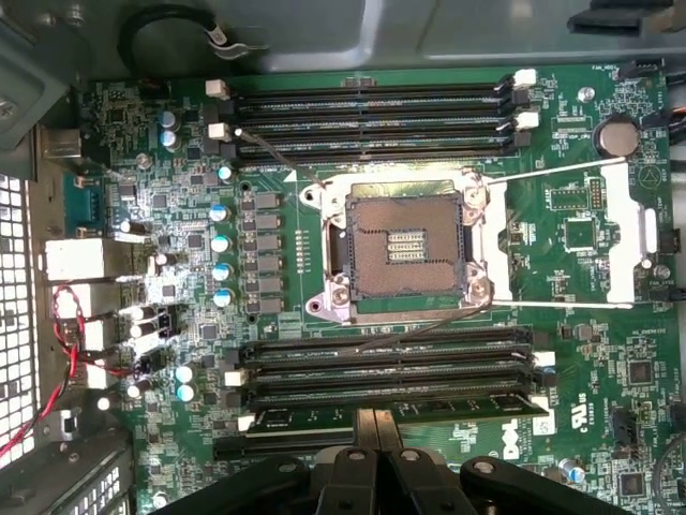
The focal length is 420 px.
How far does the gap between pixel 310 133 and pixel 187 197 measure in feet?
0.232

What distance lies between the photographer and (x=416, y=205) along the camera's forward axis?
21.7cm

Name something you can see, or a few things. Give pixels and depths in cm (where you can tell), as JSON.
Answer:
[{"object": "ram", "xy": [397, 406]}, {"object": "socket", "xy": [396, 245], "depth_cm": 21.7}]

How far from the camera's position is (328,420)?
0.197 m

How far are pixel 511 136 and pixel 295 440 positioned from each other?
0.184m

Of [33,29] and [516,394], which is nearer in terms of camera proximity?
[33,29]

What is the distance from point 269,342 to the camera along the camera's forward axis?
0.698 ft

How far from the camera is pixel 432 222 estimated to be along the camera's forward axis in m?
0.217

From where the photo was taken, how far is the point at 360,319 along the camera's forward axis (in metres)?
0.216

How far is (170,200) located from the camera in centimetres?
21.4

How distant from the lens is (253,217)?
0.215 meters

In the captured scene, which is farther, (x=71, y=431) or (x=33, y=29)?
(x=71, y=431)

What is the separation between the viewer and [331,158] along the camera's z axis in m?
0.216

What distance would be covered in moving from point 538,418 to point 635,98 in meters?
0.178

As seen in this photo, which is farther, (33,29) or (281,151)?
(281,151)

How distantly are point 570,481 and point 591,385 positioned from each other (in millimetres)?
51

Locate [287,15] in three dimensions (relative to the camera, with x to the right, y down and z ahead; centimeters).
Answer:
(-2.3, -10.3, 17.5)

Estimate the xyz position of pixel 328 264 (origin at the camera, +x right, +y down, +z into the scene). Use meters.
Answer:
(-0.007, 0.001, 0.214)
